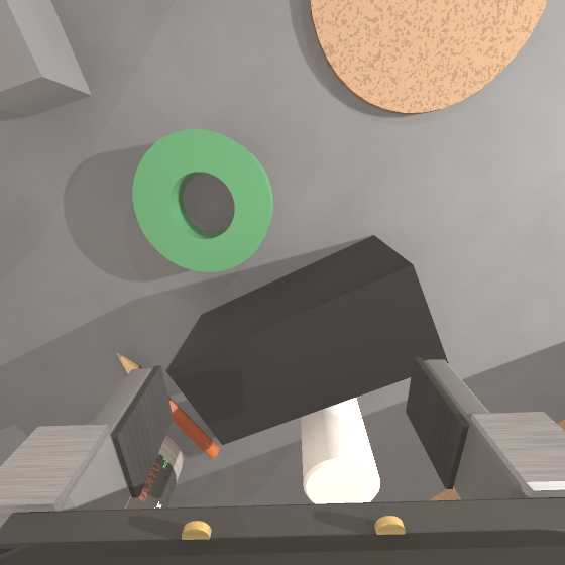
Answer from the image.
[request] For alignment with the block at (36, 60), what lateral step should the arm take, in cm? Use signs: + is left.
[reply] 9.8
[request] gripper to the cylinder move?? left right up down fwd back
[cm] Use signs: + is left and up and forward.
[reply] [-2.2, -4.3, 0.8]
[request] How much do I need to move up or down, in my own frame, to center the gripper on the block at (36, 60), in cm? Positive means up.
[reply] 11.1
